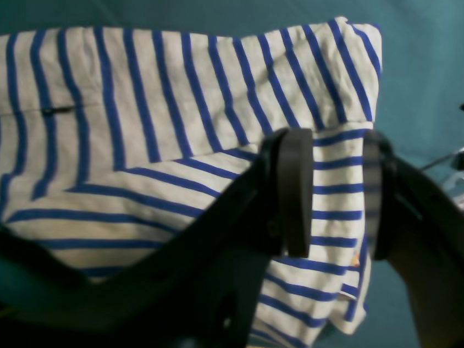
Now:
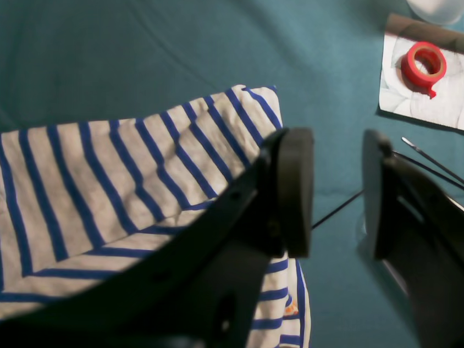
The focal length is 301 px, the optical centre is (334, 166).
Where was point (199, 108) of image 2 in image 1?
[296, 36]
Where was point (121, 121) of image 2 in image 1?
[219, 38]
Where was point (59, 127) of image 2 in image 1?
[164, 33]
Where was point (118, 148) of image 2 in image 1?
[215, 64]
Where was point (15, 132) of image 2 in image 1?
[119, 30]
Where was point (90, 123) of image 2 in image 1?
[191, 35]
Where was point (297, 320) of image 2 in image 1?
[357, 273]
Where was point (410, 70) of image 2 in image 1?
out of view
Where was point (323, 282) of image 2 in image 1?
hidden
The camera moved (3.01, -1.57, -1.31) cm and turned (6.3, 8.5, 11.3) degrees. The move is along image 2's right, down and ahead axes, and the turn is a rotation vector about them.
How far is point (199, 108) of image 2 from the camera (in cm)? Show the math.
In image 1: (296, 36)
Lens distortion: small
With the camera's turn undone = (296, 36) rotated by (-6.3, -8.5, -11.3) degrees = (230, 84)
Disparity in x = 230 - 199 = 31 px
Pixels from centre = 230 - 334 = -104 px
Depth = (focal length × move right - pixels from centre × move ahead) / disparity = (301 × 3.01 - (-104) × (-1.31)) / 31 = (906.01 - 136.24) / 31 = 769.77 / 31 = 24.8 cm
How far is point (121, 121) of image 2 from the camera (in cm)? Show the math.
In image 1: (219, 38)
Lens distortion: small
With the camera's turn undone = (219, 38) rotated by (-6.3, -8.5, -11.3) degrees = (149, 97)
Disparity in x = 149 - 121 = 28 px
Pixels from centre = 149 - 334 = -185 px
Depth = (focal length × move right - pixels from centre × move ahead) / disparity = (301 × 3.01 - (-185) × (-1.31)) / 28 = (906.01 - 242.35) / 28 = 663.66 / 28 = 23.7 cm
